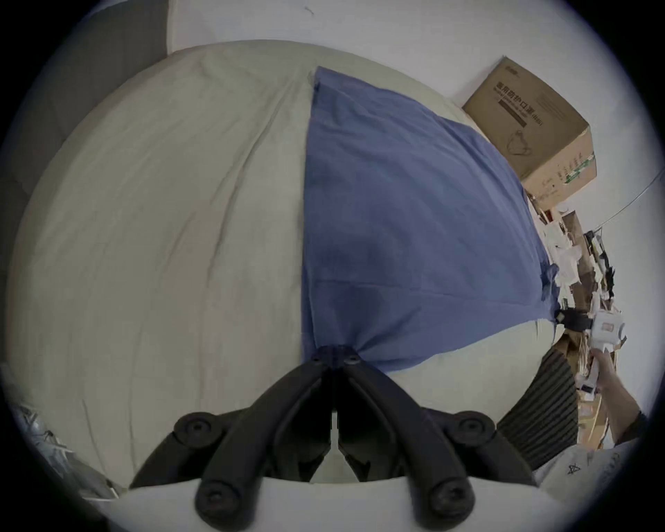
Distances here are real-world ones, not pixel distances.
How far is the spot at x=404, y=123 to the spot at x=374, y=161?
15.4 cm
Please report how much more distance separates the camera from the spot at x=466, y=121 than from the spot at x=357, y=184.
33.3 cm
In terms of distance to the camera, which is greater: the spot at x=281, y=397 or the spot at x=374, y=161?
the spot at x=374, y=161
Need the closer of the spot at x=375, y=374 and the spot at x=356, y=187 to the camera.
the spot at x=375, y=374
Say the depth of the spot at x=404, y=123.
27.1 cm
